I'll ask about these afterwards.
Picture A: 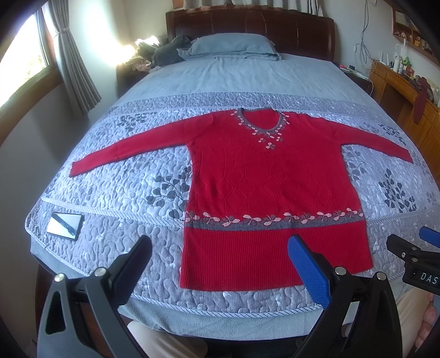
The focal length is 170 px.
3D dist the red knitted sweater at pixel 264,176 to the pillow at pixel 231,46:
128.1 centimetres
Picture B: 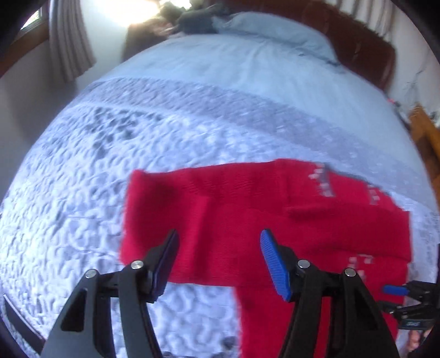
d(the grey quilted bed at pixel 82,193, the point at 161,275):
22.2 centimetres
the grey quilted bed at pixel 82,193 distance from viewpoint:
19.7 centimetres
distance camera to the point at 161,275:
7.3 centimetres
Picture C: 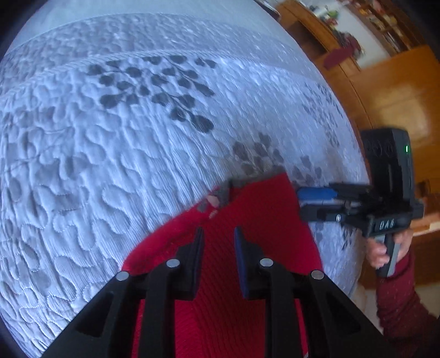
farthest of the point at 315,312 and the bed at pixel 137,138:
the bed at pixel 137,138
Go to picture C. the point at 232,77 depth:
23.0 centimetres
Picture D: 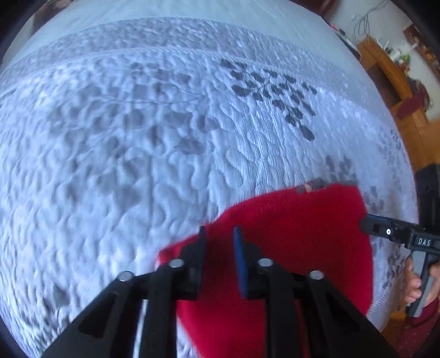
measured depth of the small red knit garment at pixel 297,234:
14.2 centimetres
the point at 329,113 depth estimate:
24.9 centimetres
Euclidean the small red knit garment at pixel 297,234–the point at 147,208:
13.7 centimetres
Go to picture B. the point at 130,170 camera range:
23.0 centimetres
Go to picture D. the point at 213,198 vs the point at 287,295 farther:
the point at 213,198
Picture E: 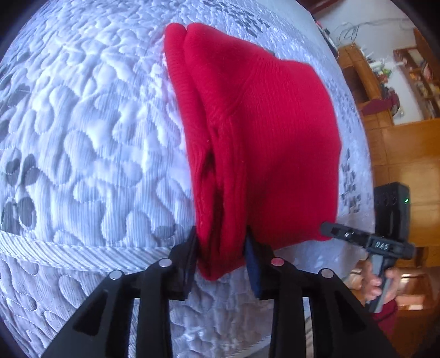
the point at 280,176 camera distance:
15.4 centimetres
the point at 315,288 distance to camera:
6.1 centimetres
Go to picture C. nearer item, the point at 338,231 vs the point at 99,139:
the point at 99,139
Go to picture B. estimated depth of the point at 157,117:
29.4 centimetres
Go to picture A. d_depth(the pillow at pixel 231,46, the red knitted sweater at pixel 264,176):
64.1 centimetres
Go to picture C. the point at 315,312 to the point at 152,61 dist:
28.4 centimetres
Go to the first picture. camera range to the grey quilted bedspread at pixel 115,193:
35.9 centimetres
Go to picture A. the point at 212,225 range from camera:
30.4 centimetres
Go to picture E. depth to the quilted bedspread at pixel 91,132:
7.9 centimetres
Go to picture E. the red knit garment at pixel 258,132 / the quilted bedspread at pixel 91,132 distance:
12.9 centimetres
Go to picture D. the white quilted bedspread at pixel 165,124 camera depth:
15.9 centimetres
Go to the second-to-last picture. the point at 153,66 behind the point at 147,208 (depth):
4.3 centimetres
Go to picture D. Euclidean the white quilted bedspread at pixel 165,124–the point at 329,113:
29.1 centimetres
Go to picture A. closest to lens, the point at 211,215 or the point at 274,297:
the point at 274,297
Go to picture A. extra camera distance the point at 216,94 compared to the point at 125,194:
31.7 centimetres
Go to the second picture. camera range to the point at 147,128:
27.7 centimetres
